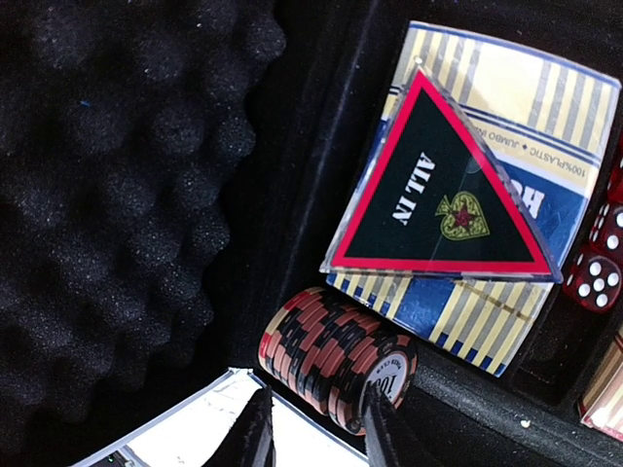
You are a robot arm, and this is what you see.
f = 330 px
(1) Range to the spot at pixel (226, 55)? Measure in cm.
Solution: About 8 cm.
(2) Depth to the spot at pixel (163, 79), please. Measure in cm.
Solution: The spot at pixel (163, 79) sits about 7 cm away.
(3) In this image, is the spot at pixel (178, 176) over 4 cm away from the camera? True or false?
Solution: True.
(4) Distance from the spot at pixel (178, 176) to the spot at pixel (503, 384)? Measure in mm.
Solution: Roughly 125 mm in a straight line.
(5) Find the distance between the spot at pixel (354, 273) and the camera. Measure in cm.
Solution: Somewhere near 10 cm.
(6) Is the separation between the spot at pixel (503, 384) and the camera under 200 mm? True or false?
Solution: True.
